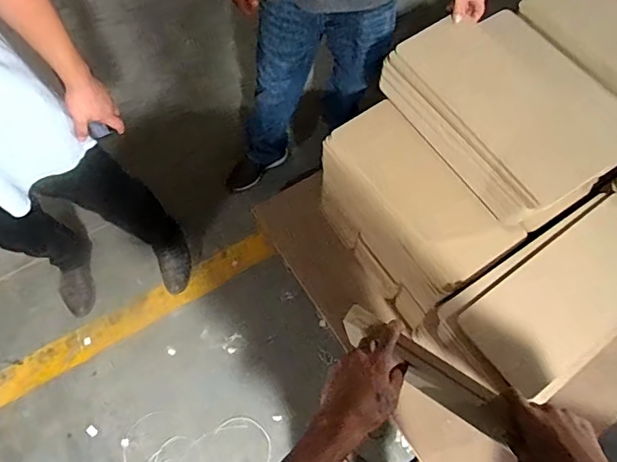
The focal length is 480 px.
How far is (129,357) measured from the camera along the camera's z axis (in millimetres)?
1601

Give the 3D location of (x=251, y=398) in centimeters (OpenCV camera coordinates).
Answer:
(-18.1, 53.5, 154.5)

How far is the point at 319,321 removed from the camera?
1640mm

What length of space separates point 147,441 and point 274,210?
853 mm

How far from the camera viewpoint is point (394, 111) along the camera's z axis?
1264 mm

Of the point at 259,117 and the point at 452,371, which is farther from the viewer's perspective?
the point at 259,117

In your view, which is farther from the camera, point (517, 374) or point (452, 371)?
point (517, 374)

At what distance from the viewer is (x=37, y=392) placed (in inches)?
60.93

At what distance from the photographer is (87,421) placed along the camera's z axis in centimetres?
152.2

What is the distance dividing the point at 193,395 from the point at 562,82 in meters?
1.418

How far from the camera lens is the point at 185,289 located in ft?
5.572

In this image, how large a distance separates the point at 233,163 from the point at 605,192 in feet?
4.115

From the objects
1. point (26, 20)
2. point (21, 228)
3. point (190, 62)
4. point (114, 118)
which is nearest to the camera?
point (26, 20)

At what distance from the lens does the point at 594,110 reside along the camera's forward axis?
1.209 metres

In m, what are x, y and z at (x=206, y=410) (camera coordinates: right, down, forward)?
(-0.323, 0.569, 1.541)

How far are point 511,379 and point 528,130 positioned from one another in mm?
686

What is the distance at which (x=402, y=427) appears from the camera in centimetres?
138.0

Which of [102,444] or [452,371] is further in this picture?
[102,444]

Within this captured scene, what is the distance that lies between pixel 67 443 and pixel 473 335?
4.169 feet

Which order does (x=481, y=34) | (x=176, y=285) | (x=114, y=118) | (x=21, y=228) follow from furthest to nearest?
(x=176, y=285), (x=21, y=228), (x=481, y=34), (x=114, y=118)

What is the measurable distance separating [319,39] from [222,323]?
97.4 cm

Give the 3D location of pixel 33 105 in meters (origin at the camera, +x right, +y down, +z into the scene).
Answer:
(-0.525, -0.241, 0.930)

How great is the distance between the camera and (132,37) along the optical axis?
2.103 meters
